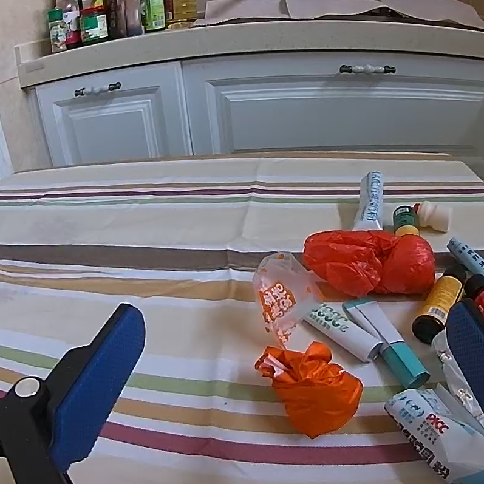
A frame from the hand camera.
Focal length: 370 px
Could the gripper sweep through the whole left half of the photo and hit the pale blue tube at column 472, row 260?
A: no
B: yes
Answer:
A
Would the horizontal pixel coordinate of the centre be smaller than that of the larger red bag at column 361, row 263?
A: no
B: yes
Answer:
B
